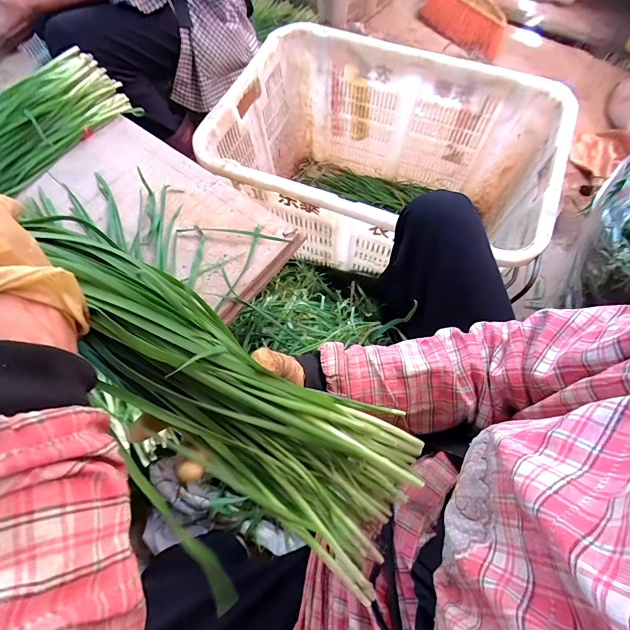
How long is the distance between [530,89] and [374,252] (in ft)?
1.46

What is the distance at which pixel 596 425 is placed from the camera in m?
0.20

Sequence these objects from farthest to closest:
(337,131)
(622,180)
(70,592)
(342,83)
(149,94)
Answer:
(337,131) > (342,83) > (149,94) > (622,180) > (70,592)

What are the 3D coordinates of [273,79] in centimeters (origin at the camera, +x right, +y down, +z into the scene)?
(-9.8, -55.6, 81.6)

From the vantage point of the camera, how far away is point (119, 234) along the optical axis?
53.7cm

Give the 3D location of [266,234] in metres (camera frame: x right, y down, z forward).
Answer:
(-0.075, -0.125, 0.534)

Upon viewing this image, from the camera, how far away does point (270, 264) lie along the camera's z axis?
0.52 meters

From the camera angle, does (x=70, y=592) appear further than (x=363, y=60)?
No

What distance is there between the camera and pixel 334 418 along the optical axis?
26.7cm

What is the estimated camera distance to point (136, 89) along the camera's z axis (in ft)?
2.48

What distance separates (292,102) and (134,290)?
2.959 feet

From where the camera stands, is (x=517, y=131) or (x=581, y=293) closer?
(x=581, y=293)

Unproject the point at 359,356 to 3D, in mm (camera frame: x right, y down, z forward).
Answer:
(44, 41, 342)

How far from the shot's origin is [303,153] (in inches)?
41.38

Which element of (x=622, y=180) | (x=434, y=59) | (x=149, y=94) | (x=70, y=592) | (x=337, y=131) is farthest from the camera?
(x=337, y=131)

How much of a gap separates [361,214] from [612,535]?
20.39 inches

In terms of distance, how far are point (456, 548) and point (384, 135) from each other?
0.96m

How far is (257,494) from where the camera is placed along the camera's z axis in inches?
8.88

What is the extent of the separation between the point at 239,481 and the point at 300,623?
231mm

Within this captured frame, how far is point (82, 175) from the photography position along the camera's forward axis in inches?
23.22

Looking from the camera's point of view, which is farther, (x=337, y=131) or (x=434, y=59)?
(x=337, y=131)

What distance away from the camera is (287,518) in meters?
0.23

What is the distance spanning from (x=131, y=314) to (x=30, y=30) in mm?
876
